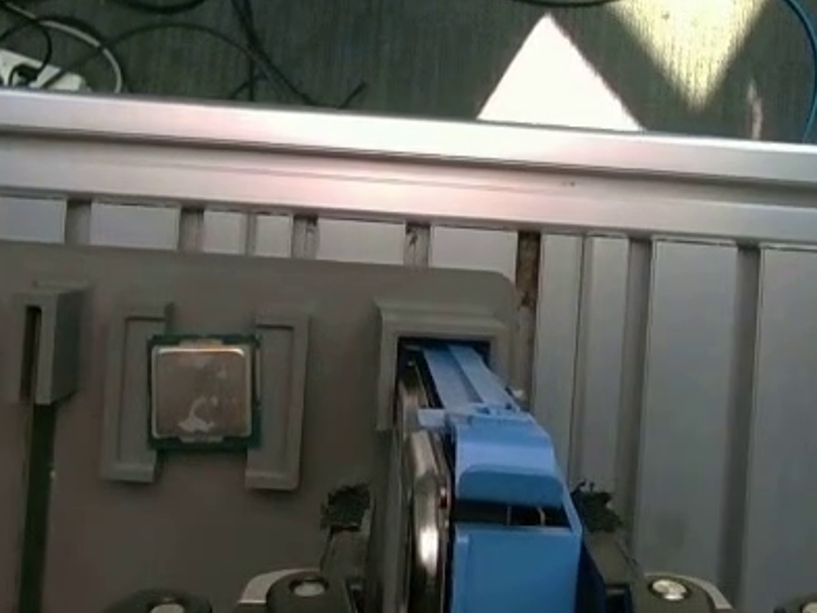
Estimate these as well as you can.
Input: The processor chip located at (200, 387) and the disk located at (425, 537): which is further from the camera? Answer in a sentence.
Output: Of the processor chip located at (200, 387) and the disk located at (425, 537), the more remote from the camera is the processor chip.
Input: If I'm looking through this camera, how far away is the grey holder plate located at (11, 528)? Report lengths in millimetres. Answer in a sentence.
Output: From where the picture was taken, the grey holder plate located at (11, 528) is about 274 mm away.
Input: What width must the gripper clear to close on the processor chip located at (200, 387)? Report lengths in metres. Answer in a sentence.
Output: The processor chip located at (200, 387) measures 0.033 m across.
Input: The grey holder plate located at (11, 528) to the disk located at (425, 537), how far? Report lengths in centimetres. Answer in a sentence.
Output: From the grey holder plate located at (11, 528) to the disk located at (425, 537) it is 20.4 cm.
